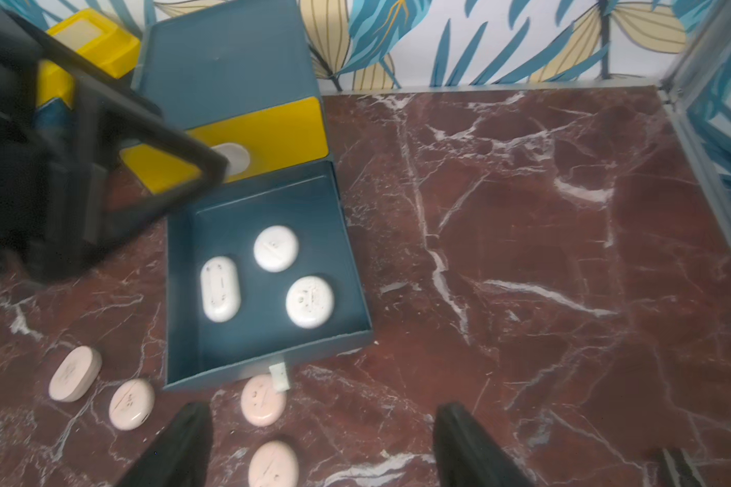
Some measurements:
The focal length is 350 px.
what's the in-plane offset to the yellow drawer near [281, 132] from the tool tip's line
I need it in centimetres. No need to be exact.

4 cm to the left, 1 cm up

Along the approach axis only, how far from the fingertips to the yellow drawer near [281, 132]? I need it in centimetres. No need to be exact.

About 26 cm

